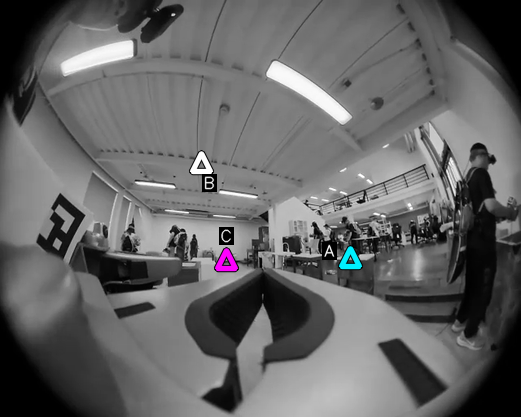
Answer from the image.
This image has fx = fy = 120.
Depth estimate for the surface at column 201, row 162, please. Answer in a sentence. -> The depth of the surface at column 201, row 162 is 2.35 m.
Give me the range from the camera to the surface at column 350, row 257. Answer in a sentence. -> The surface at column 350, row 257 is at a depth of 1.89 m.
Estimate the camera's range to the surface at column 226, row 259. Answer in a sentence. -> Seen from the camera, the surface at column 226, row 259 lies at a depth of 5.44 m.
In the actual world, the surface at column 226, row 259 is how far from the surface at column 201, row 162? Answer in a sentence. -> Taking depth into account, the surface at column 226, row 259 and the surface at column 201, row 162 are 4.60 m apart.
